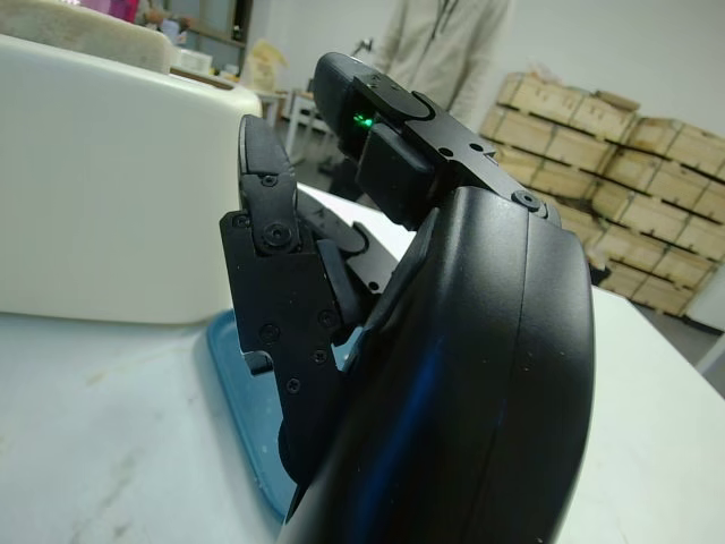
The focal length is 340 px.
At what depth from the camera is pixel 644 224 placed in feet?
8.136

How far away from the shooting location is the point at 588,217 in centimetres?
263.4

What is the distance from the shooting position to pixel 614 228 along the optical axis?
2575 mm
